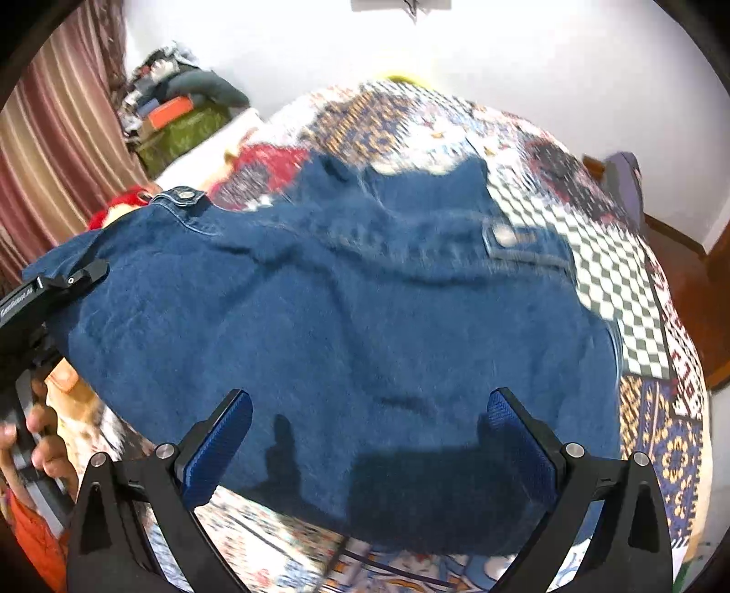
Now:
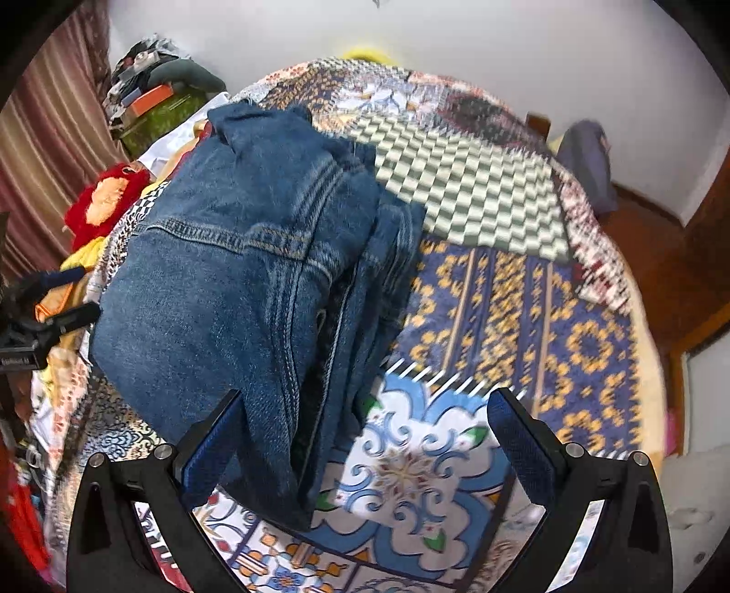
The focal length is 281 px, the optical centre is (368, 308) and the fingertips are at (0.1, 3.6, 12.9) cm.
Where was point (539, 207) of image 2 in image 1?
[643, 310]
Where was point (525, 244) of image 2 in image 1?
[638, 362]
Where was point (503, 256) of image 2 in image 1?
[625, 381]
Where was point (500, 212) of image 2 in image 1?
[617, 320]
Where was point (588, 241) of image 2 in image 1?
[679, 346]
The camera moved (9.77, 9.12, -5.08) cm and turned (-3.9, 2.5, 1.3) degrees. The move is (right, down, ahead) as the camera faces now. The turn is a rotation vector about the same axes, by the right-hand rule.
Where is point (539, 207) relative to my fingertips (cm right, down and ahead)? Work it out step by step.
Same point in image 1: (643, 310)
Lens distortion: too large to triangulate
Depth by eye ≈ 24.8 cm
Right of the camera ≈ 18.5 cm
Down from the camera ≈ -10.8 cm
From the fingertips = (right, down, depth) - fingertips = (18.5, -10.8, 24.8) - (0.1, 3.6, 12.9) = (18.4, -14.4, 11.9) cm
Between the fingers? no
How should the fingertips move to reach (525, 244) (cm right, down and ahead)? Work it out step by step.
Same point in image 1: (638, 362)
Lens distortion: too large to triangulate
Depth by eye ≈ 22.4 cm
Right of the camera ≈ 14.4 cm
Down from the camera ≈ -5.9 cm
From the fingertips = (right, down, depth) - fingertips = (14.4, -5.9, 22.4) - (0.1, 3.6, 12.9) = (14.3, -9.5, 9.5) cm
Between the fingers? no
